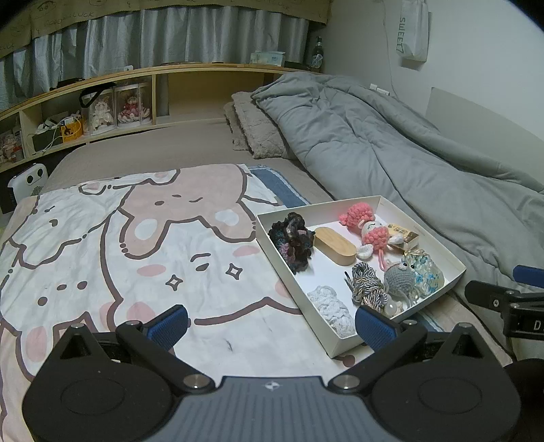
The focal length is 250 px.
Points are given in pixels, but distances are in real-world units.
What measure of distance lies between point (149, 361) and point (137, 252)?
400 millimetres

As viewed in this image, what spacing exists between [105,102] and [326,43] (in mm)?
1367

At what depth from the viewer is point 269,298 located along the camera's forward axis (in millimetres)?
370

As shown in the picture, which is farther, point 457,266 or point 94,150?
point 94,150

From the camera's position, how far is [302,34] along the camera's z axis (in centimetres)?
118.3

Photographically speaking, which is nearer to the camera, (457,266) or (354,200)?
(457,266)

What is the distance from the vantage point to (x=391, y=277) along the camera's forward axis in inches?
14.45

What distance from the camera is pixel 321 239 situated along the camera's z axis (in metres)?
0.45

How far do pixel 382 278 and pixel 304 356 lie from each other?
0.21 meters

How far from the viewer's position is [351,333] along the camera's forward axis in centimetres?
29.6

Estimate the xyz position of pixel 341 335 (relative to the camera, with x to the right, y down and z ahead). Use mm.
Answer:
(86, 108, 295)

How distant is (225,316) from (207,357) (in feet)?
0.23

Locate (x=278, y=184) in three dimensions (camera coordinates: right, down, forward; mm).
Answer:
(15, -170, 658)

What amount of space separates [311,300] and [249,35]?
153.4cm

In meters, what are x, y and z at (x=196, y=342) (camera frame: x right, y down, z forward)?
(-0.097, 0.119, 0.298)

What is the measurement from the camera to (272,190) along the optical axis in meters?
0.62

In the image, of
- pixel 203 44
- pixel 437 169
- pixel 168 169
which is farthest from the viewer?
pixel 203 44

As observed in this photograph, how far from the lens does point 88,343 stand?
0.07 m

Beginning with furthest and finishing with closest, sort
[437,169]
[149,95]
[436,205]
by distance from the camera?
[149,95], [437,169], [436,205]

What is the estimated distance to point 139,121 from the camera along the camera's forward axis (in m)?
0.99

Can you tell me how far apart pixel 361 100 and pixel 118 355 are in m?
1.07

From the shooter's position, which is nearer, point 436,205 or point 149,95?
point 436,205

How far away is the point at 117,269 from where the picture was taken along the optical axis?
1.213 ft
